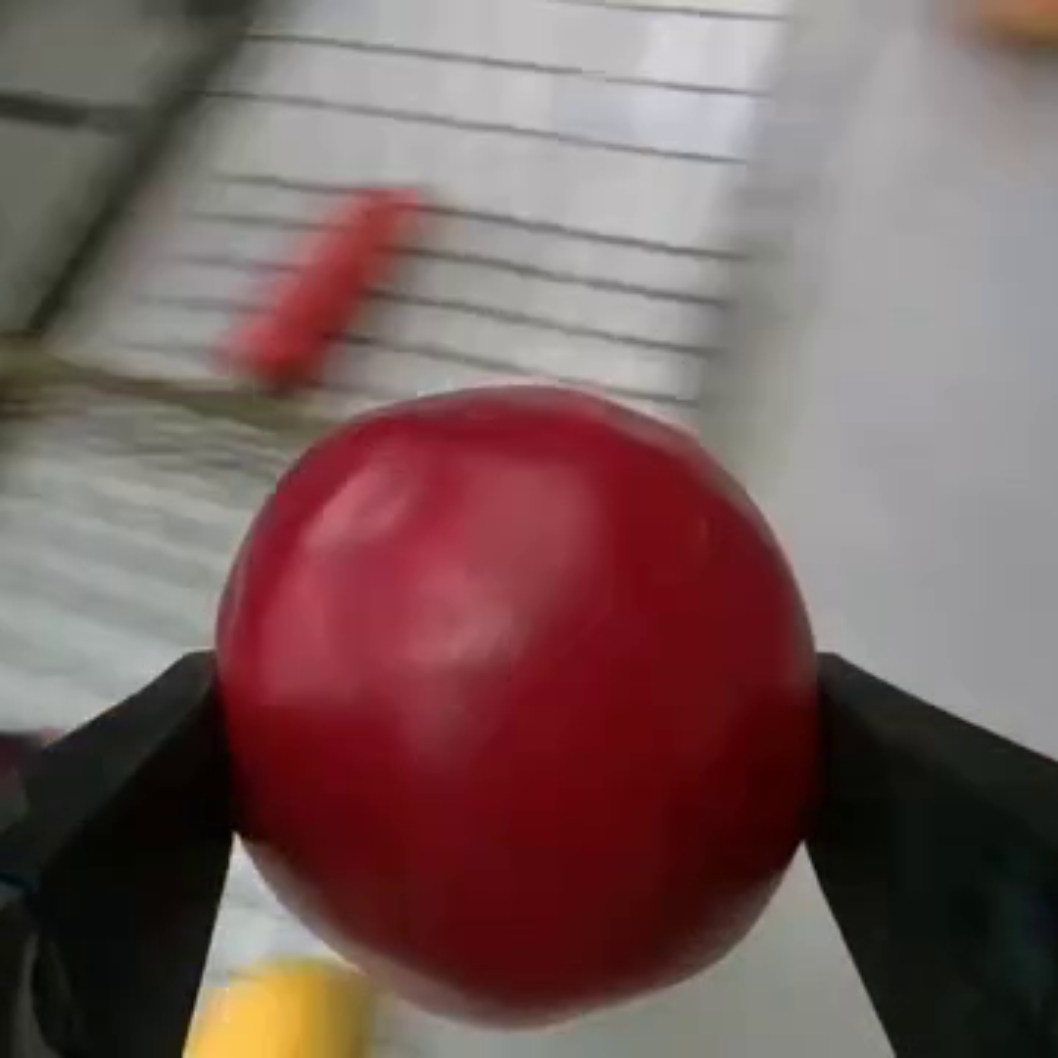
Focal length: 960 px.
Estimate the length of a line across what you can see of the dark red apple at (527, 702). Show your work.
Physical span ≈ 5.4 cm
Opposite edges: (232, 746), (814, 660)
Span in the image = √((814 − 232)² + (746 − 660)²) = 588 px
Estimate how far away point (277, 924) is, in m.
0.31
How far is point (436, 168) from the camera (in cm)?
44.1
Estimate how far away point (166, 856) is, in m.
0.08
